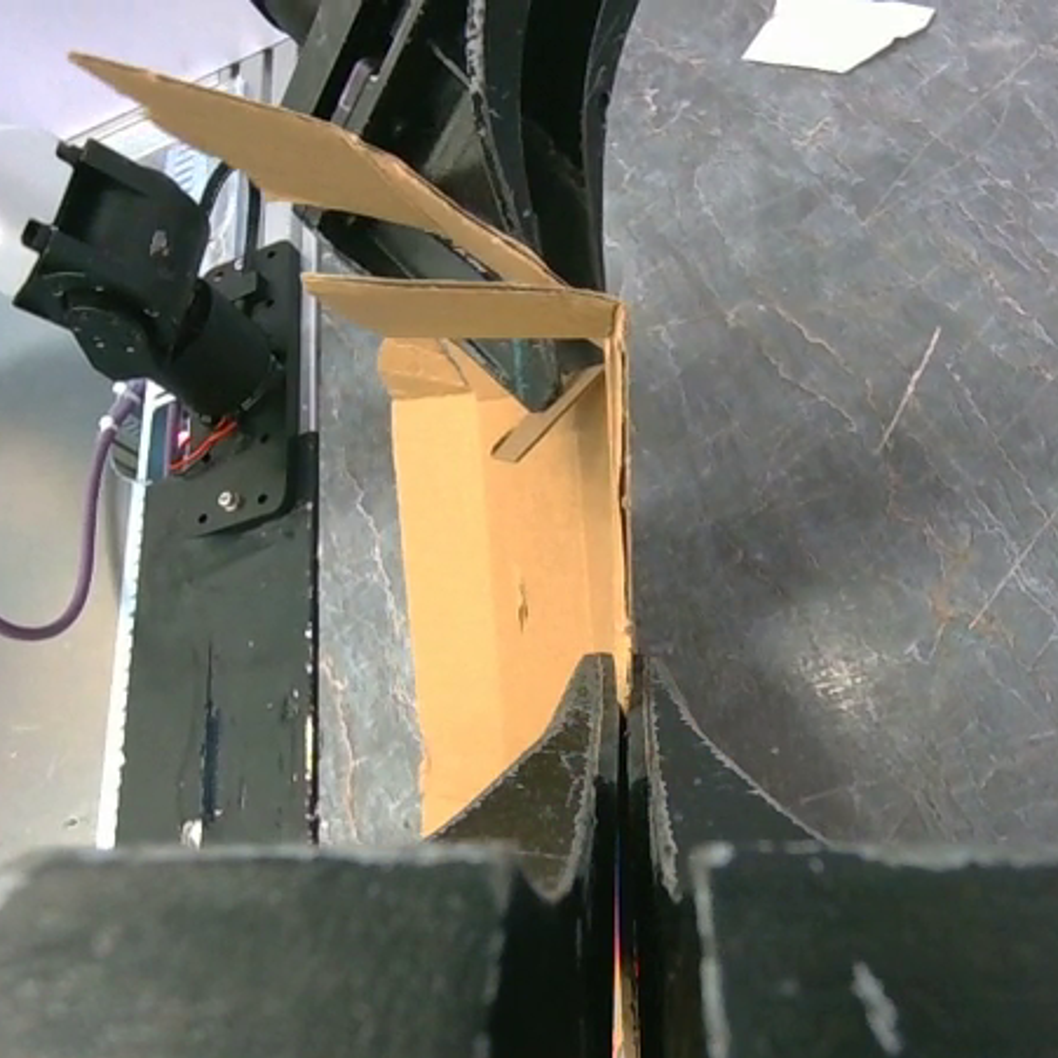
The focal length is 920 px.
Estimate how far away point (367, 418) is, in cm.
51.4
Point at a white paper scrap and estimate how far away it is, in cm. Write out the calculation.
Position in the image: (831, 36)
Endpoints: (756, 36), (906, 36)
Size in pixels = 906 - 756 = 150 px
Actual size: about 8.6 cm
Distance = focal length * actual size / size in pixels = 920 * 8.6 / 150 = 52.7 cm
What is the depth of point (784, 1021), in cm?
3.0
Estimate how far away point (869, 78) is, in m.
0.488
